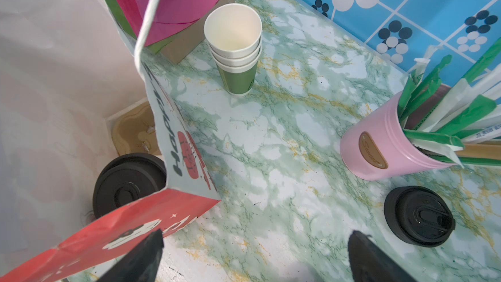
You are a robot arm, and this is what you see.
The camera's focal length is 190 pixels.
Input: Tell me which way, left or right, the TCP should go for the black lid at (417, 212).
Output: Right.
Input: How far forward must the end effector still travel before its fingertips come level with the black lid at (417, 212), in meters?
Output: ~0.164 m.
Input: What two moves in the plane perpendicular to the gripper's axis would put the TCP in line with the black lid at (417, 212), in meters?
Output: 0.269 m right and 0.158 m down.
